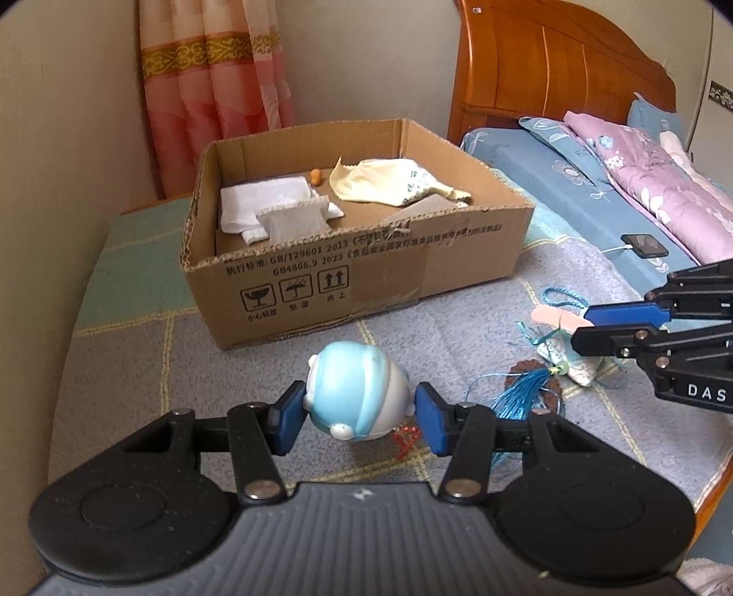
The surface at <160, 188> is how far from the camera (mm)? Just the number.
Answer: 616
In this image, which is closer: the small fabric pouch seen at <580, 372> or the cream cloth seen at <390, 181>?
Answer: small fabric pouch
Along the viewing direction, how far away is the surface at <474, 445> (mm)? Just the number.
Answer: 77
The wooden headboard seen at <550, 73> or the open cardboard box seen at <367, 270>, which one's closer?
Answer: open cardboard box
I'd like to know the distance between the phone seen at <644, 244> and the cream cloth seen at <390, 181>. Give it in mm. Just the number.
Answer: 666
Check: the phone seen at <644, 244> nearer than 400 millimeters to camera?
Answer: No
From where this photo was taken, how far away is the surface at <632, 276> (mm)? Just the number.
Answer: 547
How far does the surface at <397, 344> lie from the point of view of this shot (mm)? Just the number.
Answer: 239
